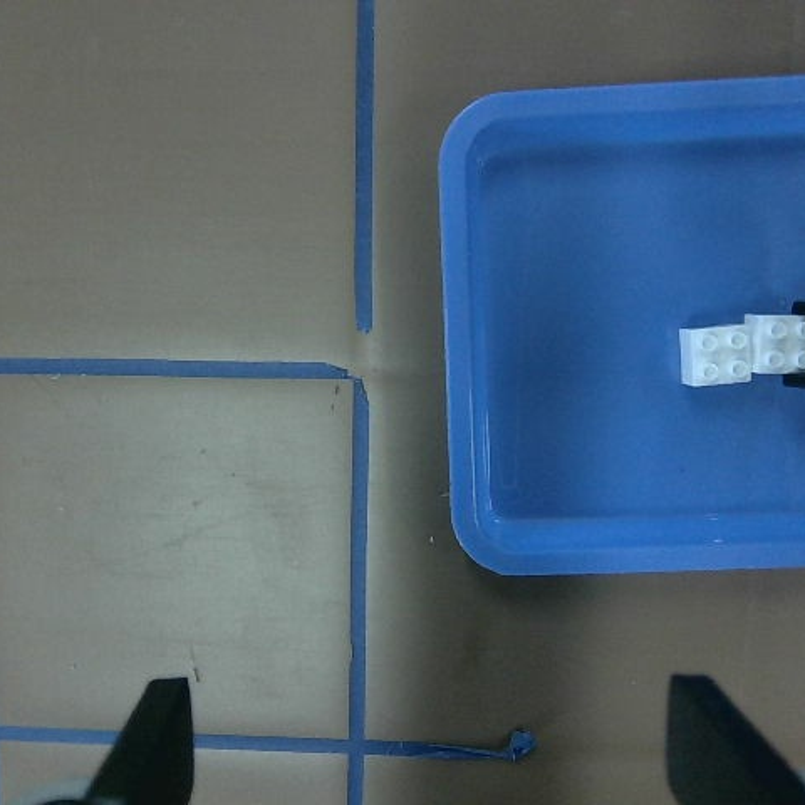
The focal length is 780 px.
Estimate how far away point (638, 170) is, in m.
0.444
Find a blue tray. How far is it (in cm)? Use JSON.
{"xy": [616, 217], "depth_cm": 44.8}
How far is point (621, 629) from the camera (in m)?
0.478
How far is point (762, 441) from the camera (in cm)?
45.9
